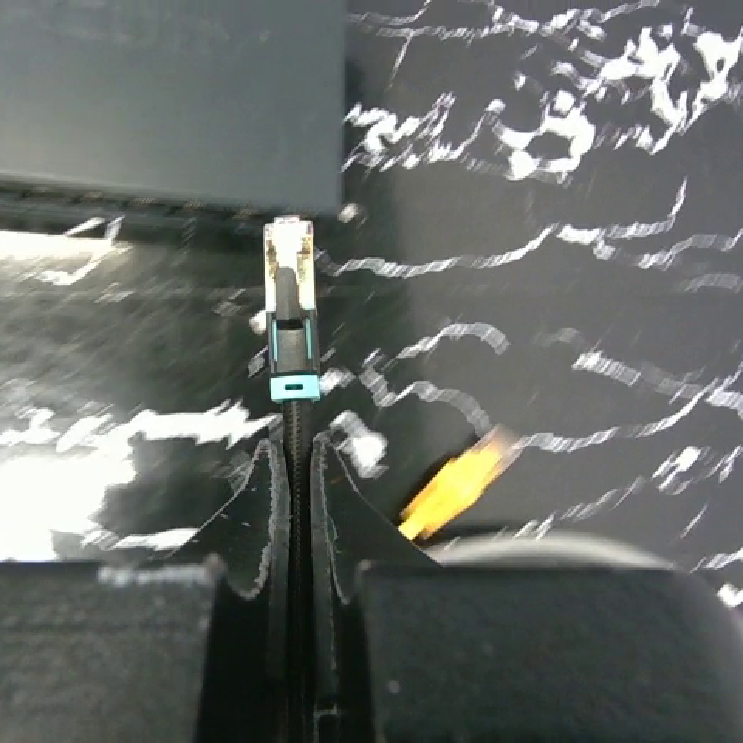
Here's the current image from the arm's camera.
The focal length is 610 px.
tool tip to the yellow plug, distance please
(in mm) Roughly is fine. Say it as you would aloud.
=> Seventy-eight millimetres
